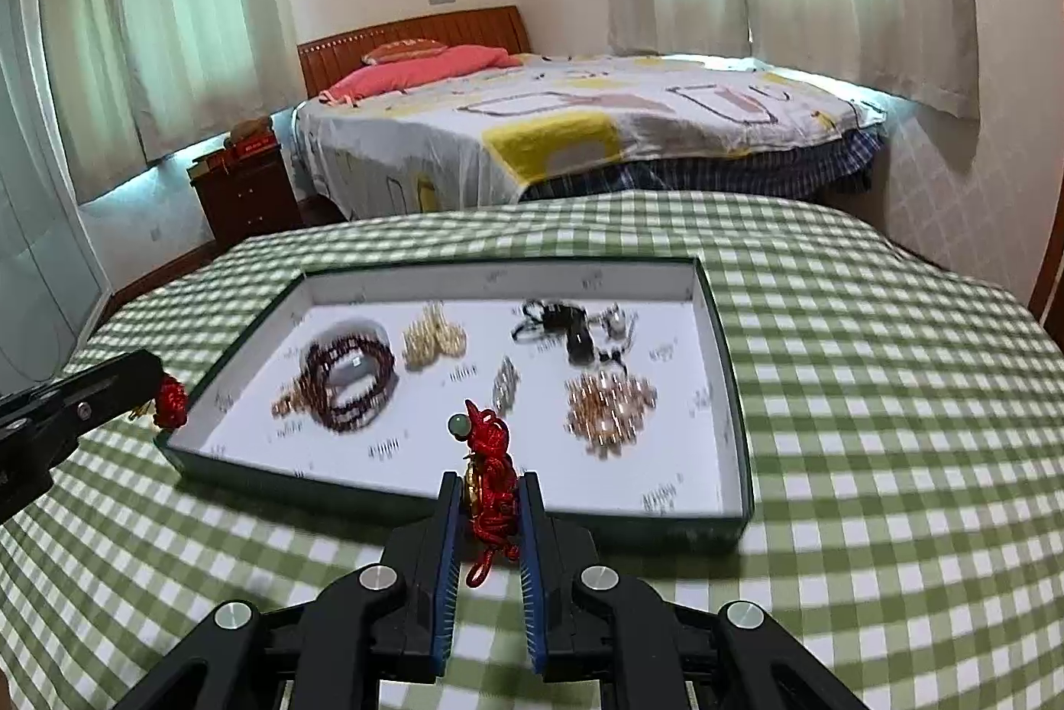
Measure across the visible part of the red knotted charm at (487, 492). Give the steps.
True size ~ 4.0 cm
Edge pixels: (477, 406), (495, 557)
Apparent size = sqrt((495 - 477)**2 + (557 - 406)**2) = 152 px
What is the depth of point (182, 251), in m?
2.119
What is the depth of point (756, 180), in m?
0.823
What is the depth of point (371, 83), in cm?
178.4
